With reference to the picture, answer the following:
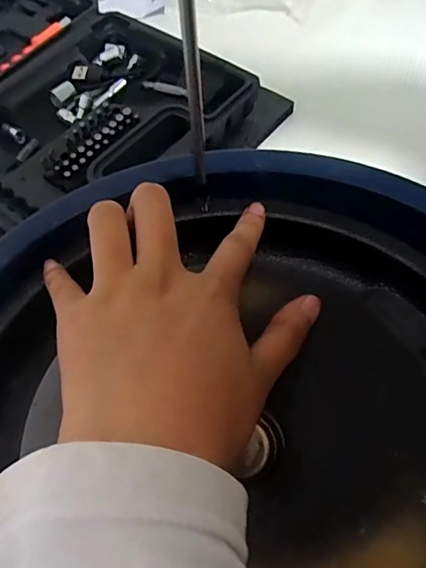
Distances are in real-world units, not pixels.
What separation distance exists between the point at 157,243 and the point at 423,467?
142 mm

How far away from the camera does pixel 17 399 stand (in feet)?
0.727

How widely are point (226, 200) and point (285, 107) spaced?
17.5 cm

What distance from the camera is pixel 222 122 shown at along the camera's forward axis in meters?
0.357

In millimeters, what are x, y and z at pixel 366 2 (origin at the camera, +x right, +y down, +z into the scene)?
(145, -260, 495)

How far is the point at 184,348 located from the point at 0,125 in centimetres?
30.3

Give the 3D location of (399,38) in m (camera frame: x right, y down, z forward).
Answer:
(0.174, -0.222, 0.481)

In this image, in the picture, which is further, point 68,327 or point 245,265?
point 245,265

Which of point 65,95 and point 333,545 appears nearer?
point 333,545

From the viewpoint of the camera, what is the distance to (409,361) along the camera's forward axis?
20.7cm

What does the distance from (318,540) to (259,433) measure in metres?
0.046

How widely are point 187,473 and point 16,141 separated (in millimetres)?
335

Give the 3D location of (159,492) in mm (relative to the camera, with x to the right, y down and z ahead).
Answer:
(-14, 54, 108)

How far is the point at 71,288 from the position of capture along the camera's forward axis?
0.652 feet

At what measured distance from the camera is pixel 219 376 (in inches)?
5.96

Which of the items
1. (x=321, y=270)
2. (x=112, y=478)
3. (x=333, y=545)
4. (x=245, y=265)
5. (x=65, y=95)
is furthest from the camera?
(x=65, y=95)

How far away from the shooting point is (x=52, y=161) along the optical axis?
0.331m

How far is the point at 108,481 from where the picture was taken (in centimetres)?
10.8

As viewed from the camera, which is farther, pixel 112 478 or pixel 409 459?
pixel 409 459

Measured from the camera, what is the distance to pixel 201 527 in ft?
0.354

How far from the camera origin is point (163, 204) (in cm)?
20.2

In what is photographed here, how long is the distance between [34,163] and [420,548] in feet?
1.075

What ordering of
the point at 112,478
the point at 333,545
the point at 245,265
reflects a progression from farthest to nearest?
1. the point at 245,265
2. the point at 333,545
3. the point at 112,478
